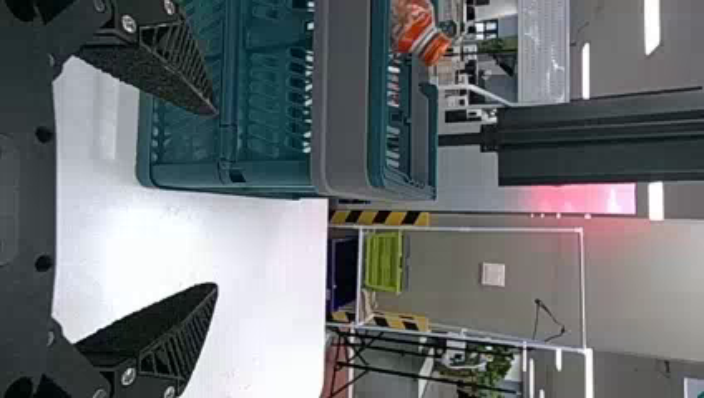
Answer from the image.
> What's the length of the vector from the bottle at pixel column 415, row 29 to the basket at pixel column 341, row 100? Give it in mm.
Estimated: 192 mm.
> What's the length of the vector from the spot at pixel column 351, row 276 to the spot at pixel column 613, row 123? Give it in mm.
Estimated: 1458 mm.
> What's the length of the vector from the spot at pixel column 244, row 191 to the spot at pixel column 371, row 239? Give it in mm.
Estimated: 1586 mm.
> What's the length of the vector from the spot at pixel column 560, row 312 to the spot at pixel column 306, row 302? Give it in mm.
Estimated: 1824 mm.
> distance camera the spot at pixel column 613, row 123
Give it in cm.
Approximately 128 cm.
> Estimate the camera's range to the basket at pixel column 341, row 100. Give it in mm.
The camera is 272 mm from the basket at pixel column 341, row 100.
